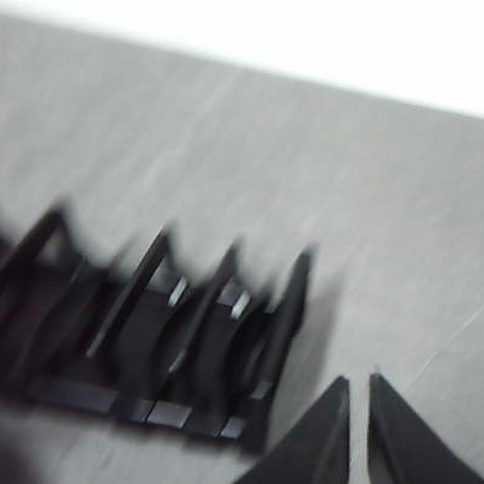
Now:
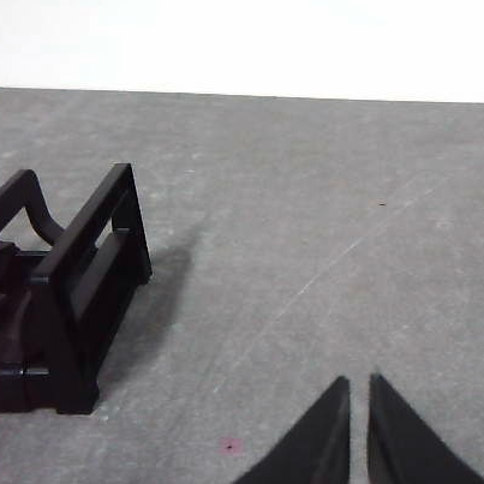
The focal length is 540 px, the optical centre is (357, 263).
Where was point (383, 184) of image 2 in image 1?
out of view
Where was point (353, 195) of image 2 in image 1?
[476, 255]
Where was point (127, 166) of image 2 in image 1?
[309, 253]
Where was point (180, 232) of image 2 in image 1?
[326, 275]
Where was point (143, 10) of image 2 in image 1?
[310, 3]
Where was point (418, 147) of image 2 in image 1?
out of view
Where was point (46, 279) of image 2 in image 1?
[264, 393]
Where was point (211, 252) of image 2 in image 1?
[351, 306]
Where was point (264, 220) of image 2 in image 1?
[396, 274]
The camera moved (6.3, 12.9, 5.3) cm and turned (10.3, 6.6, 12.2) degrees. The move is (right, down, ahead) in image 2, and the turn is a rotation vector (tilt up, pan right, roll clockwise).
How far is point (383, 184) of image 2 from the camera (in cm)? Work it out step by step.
Same point in image 1: out of view, so can't triangulate
Depth: about 49.6 cm
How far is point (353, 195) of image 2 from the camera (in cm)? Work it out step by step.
Same point in image 1: (476, 255)
Lens distortion: small
With the camera's turn undone = (476, 255) rotated by (-10.3, -6.6, -12.2) degrees = (419, 333)
Disparity in y = 333 - 195 = 138 px
Pixels from centre = 333 - 263 = 70 px
Depth = (focal length * move down - pixels from centre * move ahead) / disparity = (540 * 12.9 - 70 * 5.3) / 138 = (6966 - 371) / 138 = 6595 / 138 = 47.8 cm
